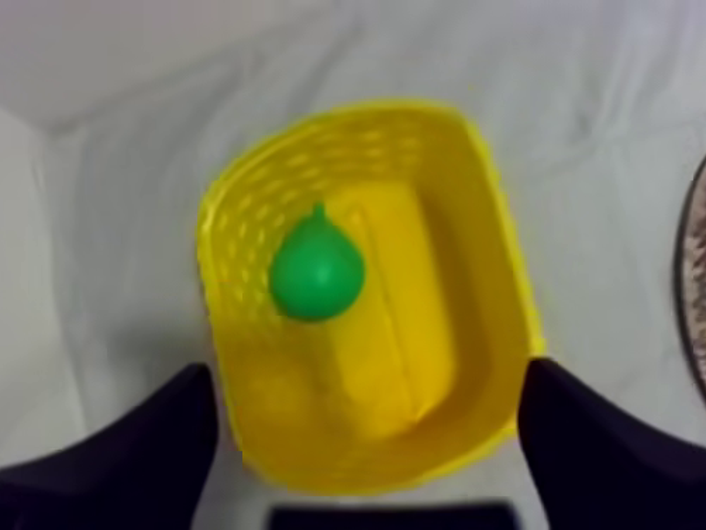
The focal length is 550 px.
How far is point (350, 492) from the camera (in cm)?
29.9
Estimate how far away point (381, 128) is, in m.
0.36
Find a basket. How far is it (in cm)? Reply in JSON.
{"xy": [372, 395], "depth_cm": 41.6}
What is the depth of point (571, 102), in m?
0.42
